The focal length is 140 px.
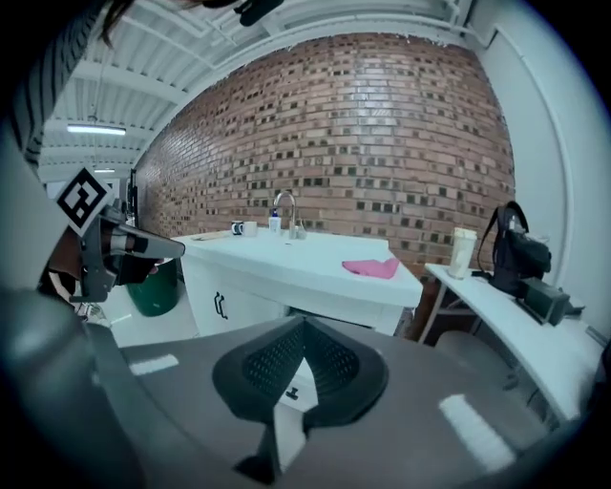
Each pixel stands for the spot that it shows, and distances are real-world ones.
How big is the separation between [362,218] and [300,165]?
49.5cm

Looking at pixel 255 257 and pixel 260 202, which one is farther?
pixel 260 202

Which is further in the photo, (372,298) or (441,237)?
(441,237)

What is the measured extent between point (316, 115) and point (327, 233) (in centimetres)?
76.9

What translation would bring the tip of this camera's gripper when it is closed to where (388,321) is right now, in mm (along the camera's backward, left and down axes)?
(-211, -215, 145)

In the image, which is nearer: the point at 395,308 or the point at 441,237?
the point at 395,308

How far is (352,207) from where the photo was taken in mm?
777

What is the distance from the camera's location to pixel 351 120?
682 mm

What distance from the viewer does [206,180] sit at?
1.150 metres

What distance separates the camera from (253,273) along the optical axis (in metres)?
0.403

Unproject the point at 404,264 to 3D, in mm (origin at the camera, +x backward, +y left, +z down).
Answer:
(-729, -553, 112)

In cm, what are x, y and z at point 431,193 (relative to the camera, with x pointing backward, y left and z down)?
(-62.0, -67.3, -27.7)

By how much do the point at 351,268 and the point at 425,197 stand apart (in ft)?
2.160

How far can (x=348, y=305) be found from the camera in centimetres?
34.8

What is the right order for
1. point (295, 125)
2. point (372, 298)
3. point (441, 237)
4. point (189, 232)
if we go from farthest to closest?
point (189, 232) → point (295, 125) → point (441, 237) → point (372, 298)

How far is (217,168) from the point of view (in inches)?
42.54

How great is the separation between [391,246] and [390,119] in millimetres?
744

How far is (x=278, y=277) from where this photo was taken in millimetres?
375

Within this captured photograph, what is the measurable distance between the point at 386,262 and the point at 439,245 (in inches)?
21.42

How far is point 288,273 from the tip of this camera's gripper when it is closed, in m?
0.259

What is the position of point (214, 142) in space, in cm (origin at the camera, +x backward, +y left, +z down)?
(-105.3, 87.1, -95.4)

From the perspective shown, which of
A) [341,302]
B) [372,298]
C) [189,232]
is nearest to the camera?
[372,298]

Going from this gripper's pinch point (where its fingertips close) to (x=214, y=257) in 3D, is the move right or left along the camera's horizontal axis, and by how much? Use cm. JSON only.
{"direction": "left", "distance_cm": 32.2}

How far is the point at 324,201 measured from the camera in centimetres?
82.5

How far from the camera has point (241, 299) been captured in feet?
1.641

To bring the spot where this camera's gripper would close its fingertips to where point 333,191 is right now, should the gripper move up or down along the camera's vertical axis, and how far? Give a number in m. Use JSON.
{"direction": "up", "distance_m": 0.357}

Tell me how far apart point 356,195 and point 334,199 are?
0.126 meters
